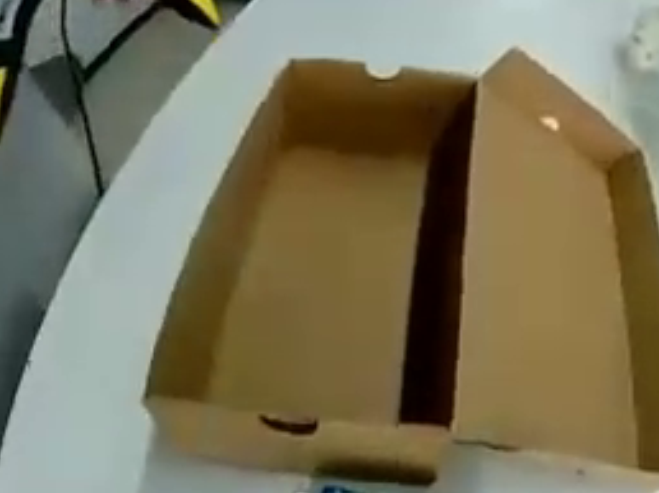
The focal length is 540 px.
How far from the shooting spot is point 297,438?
0.24m

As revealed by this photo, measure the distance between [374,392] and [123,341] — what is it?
0.615ft

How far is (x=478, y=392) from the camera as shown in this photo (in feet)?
0.79

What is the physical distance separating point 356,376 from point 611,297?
191mm

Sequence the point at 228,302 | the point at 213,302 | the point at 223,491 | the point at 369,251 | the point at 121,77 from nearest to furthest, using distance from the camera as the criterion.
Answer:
the point at 223,491 → the point at 213,302 → the point at 228,302 → the point at 369,251 → the point at 121,77

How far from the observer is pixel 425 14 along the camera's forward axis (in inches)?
26.10

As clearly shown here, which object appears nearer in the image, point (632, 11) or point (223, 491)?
point (223, 491)

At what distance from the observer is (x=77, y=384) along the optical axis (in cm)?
35.2

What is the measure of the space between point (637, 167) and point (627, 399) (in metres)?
0.21

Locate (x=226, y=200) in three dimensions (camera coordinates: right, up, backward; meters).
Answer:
(-0.067, 0.031, -0.342)

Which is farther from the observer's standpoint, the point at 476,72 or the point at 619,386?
the point at 476,72

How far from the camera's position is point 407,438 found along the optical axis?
0.23m

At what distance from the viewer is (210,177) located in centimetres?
46.8

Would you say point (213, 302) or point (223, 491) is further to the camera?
point (213, 302)

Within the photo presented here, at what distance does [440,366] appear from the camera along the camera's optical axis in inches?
10.93

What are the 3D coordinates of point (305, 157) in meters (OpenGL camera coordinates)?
(-0.025, 0.078, -0.474)

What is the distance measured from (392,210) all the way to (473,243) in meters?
0.14

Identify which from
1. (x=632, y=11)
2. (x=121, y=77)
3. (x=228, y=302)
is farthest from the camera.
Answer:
(x=121, y=77)

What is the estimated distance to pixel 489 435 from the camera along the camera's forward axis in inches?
9.03

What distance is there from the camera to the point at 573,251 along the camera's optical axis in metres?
0.34

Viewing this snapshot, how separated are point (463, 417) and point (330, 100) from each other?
0.30 m

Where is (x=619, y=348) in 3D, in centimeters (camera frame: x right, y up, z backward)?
(19.5, -6.7, -32.1)

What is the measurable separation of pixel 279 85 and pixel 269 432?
0.27 metres
